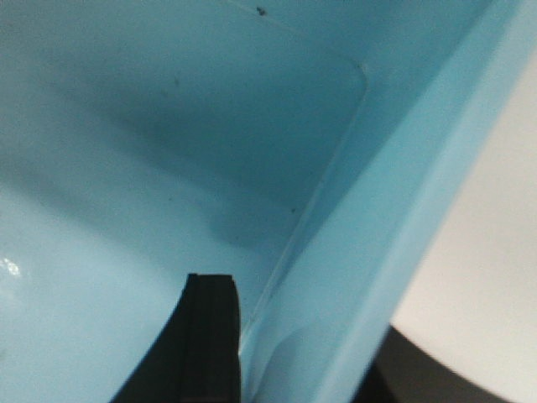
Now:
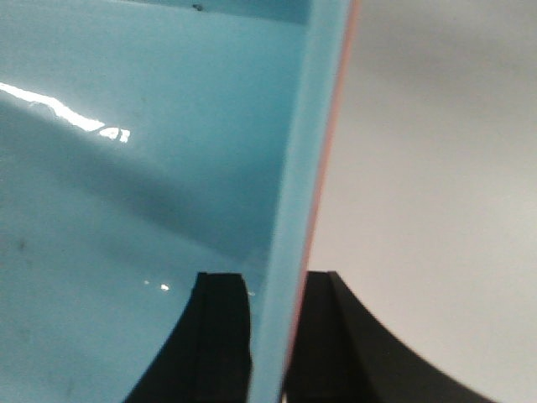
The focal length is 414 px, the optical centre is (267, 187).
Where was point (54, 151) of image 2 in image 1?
[17, 37]
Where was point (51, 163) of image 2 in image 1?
[15, 51]
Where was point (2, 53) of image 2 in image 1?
out of view
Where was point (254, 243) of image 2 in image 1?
[252, 132]
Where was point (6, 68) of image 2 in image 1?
out of view
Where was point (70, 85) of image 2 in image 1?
out of view
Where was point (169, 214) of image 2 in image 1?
[153, 104]
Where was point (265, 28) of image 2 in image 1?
out of view
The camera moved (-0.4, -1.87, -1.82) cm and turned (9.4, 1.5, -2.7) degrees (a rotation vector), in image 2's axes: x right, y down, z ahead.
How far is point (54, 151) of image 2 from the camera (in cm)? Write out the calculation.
Same point in image 1: (17, 37)
Lens distortion: small
With the camera's turn undone = (17, 37) rotated by (-9.4, -1.5, 2.7) degrees = (20, 97)
Disparity in y = 97 − 151 = -54 px
Pixels from centre = 97 − 187 = -90 px
Depth = (focal length × move down − pixels from centre × move ahead) / disparity = (414 × (-1.87) − (-90) × (-1.82)) / (-54) = (-774.18 − 163.8) / (-54) = -937.98 / (-54) = 17.4 cm
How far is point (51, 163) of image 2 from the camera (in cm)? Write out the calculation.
Same point in image 1: (15, 51)
Lens distortion: small
With the camera's turn undone = (15, 51) rotated by (-9.4, -1.5, 2.7) degrees = (16, 110)
Disparity in y = 110 − 163 = -53 px
Pixels from centre = 110 − 187 = -77 px
Depth = (focal length × move down − pixels from centre × move ahead) / disparity = (414 × (-1.87) − (-77) × (-1.82)) / (-53) = (-774.18 − 140.14) / (-53) = -914.32 / (-53) = 17.3 cm
